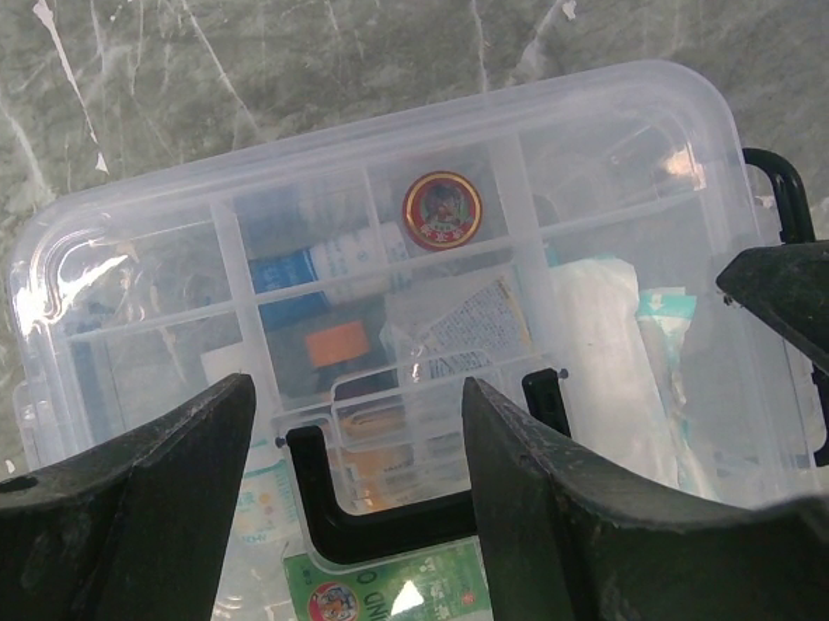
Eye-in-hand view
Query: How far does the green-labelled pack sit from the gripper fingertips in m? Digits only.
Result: 0.068
